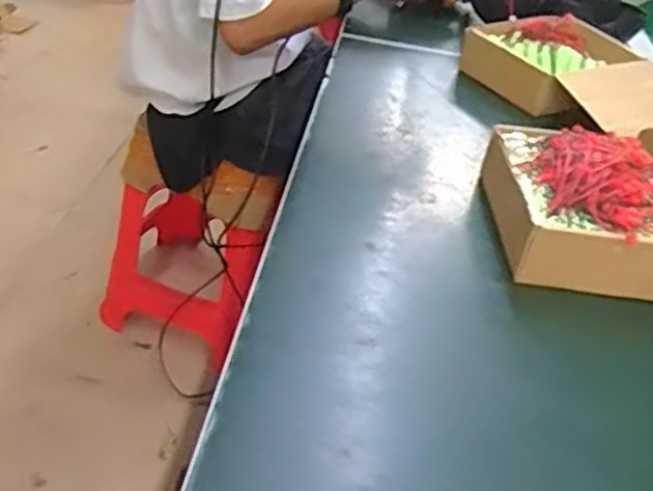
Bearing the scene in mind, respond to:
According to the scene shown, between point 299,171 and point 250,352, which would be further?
point 299,171

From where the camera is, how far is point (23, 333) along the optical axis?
139.9 cm

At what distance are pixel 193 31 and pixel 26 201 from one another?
35.80 inches

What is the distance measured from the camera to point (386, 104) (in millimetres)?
796

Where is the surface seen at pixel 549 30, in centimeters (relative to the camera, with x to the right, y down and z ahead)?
(27.6, -26.8, 92.9)

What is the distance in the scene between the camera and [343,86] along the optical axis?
2.664 ft

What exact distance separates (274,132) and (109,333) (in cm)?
60.3

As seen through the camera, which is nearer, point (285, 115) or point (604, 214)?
point (604, 214)

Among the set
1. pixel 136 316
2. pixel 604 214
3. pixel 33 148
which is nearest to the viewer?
pixel 604 214

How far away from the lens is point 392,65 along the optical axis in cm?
90.8

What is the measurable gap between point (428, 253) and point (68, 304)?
42.65 inches

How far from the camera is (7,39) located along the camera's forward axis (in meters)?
2.47

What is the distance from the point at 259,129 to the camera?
109.3 cm

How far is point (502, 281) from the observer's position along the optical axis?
1.930 ft

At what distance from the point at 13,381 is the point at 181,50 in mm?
698

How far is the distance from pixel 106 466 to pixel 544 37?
93.2 centimetres

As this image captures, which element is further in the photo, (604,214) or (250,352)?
(604,214)

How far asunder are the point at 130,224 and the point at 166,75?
0.36 metres

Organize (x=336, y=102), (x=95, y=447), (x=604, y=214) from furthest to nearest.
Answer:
1. (x=95, y=447)
2. (x=336, y=102)
3. (x=604, y=214)

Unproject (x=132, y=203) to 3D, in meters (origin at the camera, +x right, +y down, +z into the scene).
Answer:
(-0.354, -0.075, 1.301)

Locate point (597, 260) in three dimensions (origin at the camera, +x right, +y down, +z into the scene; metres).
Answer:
(0.199, 0.010, 0.566)

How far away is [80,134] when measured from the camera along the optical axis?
6.372 feet

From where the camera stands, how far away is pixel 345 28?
3.210 feet
